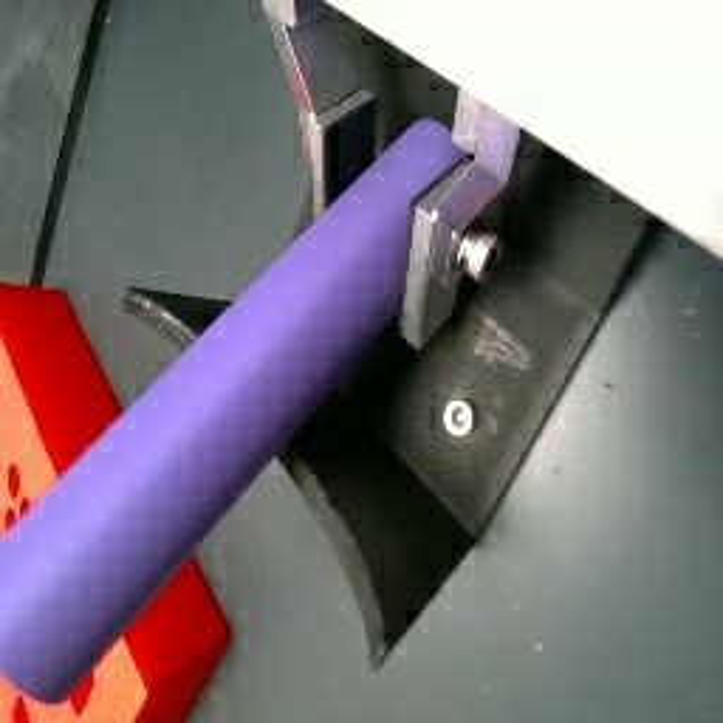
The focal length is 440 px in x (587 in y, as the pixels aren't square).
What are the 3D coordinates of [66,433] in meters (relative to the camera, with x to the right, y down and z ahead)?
(-0.160, 0.029, 0.245)

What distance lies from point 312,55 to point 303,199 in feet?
0.236

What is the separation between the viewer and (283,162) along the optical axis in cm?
21.1

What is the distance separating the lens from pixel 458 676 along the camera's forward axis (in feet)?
0.547

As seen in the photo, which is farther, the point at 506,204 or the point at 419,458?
the point at 419,458

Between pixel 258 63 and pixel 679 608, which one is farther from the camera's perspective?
pixel 258 63

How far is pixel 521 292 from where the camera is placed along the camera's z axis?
0.148 metres

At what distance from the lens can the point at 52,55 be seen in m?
0.285

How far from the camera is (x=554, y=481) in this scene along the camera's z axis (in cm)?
14.9

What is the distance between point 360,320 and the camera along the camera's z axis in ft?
0.450

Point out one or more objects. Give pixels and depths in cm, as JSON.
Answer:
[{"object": "dark fixture", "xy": [425, 538], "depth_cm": 13.9}, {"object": "board", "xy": [52, 382], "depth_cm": 26.1}]

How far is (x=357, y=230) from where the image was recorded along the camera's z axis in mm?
141

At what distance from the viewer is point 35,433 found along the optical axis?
0.238m

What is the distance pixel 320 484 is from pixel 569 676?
9.9 centimetres

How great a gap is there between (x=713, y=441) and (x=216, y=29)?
25.7 cm

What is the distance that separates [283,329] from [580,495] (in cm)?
10.6

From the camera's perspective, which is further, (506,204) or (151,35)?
(151,35)

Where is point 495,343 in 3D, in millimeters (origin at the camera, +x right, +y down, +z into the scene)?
(49, -6, 152)
